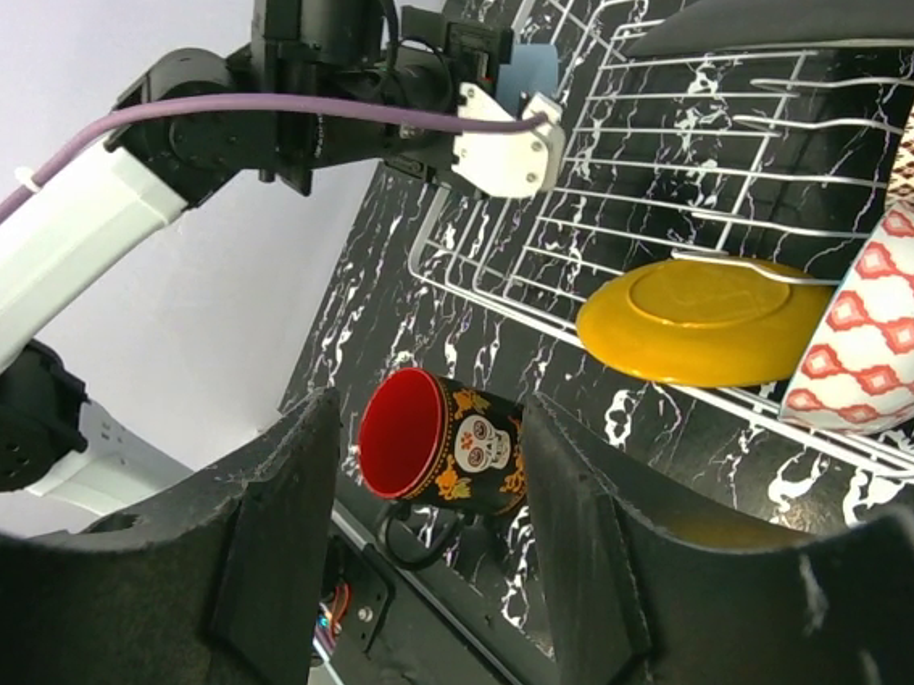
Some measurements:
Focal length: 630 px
Q: Of the cup and the mustard-yellow plate at (685, 323), which is closer to the fingertips on the gripper?
A: The mustard-yellow plate
Q: If you use the cup as a reference, is the red-and-white patterned bowl at (868, 368) on the left or the right in the photo?
A: Right
Q: would the cup travel farther from the camera or closer to it on its way to the red-and-white patterned bowl at (868, 368)?
A: Closer
